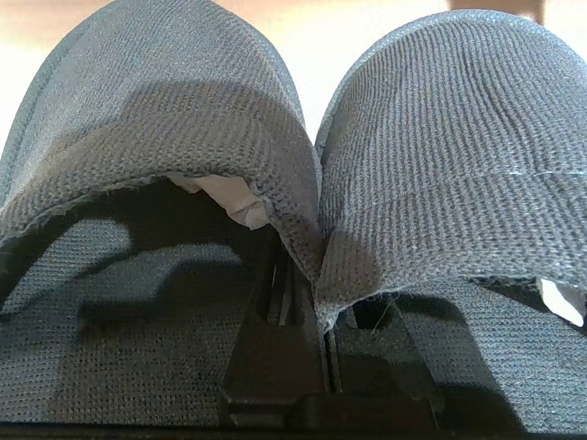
the point at (361, 41) depth (inches):
21.9
the point at (298, 69) / the point at (562, 24) distance (inches):
14.1
distance between the point at (361, 41) and the point at (38, 43) (inches):
18.3
